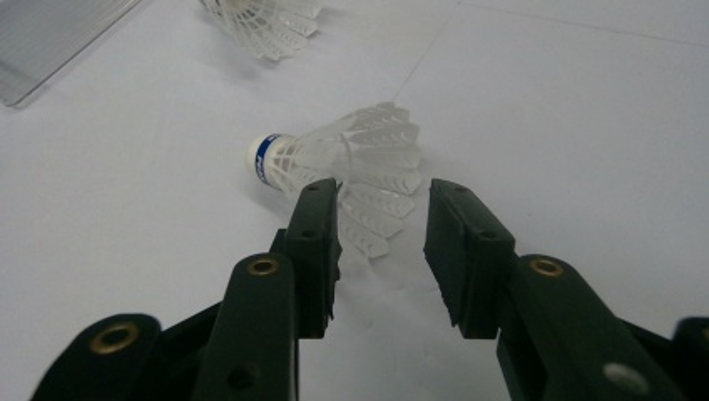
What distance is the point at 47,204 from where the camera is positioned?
0.209 metres

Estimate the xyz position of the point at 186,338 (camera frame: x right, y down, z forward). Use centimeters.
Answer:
(-2.9, 2.4, 6.4)

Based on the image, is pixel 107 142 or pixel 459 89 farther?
pixel 107 142

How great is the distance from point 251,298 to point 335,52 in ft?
0.650

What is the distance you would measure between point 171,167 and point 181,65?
0.088 metres

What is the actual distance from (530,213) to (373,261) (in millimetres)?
71

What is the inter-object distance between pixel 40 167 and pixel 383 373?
9.45 inches

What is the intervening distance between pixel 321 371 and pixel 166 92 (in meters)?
0.202

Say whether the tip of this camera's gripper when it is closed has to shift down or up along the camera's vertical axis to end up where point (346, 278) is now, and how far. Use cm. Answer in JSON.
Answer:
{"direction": "down", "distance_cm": 2.7}

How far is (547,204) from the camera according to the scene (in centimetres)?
15.7

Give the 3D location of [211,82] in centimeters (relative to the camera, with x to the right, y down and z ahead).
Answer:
(-9.2, -7.6, 23.5)

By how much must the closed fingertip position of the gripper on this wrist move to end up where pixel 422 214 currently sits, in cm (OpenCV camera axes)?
(2.2, 0.0, 5.2)

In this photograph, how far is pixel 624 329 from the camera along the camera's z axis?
55mm

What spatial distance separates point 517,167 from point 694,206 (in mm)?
68

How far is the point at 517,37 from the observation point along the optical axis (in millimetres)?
208

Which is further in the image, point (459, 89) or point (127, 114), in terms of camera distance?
point (127, 114)

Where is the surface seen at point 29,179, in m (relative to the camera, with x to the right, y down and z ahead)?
(-0.199, -0.013, 0.222)

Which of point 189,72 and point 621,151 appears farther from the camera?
point 189,72

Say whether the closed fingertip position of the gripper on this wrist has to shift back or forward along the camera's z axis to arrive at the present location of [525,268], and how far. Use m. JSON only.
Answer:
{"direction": "back", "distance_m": 0.042}

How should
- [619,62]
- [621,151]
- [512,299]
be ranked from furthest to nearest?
[619,62], [621,151], [512,299]

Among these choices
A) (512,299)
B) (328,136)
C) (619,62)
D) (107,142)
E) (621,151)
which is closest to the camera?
(512,299)

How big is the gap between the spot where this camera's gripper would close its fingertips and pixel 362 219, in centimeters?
5.3

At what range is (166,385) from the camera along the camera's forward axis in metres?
0.058

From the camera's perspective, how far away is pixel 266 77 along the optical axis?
0.746 feet

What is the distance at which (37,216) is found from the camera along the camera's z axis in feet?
0.675

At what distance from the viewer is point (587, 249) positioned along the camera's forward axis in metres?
0.145

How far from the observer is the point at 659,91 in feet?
0.573
